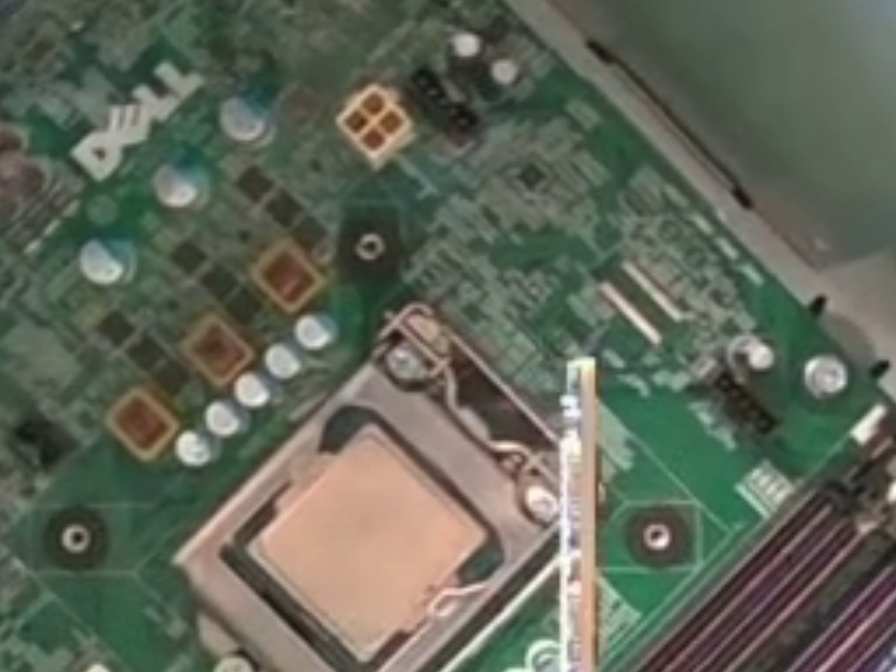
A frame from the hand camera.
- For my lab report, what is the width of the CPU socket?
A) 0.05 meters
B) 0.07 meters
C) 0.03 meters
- B
